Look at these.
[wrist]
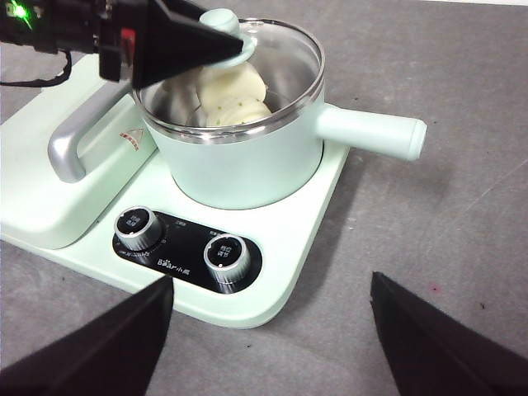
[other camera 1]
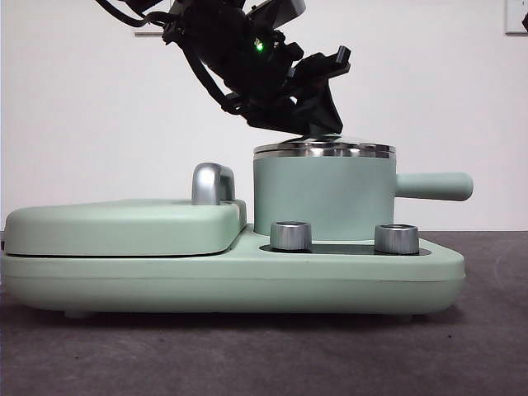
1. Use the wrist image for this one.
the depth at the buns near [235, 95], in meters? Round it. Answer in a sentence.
The estimated depth of the buns near [235, 95] from the camera is 0.33 metres.
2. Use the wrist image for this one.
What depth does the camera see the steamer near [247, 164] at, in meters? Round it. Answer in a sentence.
From the look of it, the steamer near [247, 164] is 0.28 metres from the camera.
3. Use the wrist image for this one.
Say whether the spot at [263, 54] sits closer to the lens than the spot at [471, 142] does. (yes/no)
Yes
